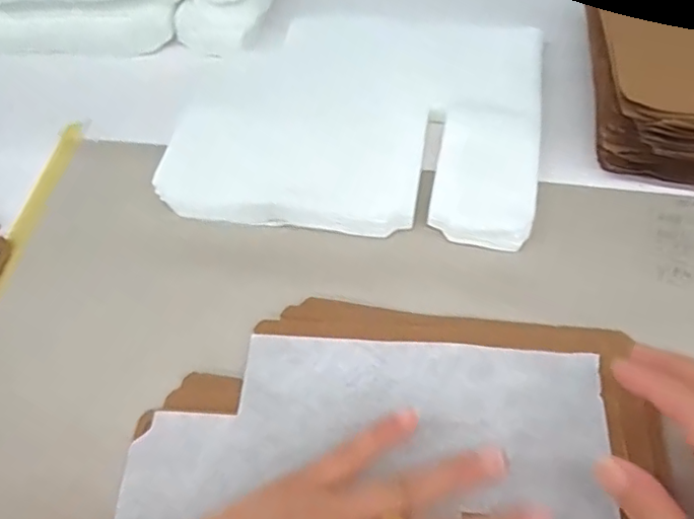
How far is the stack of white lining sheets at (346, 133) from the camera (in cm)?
40.7
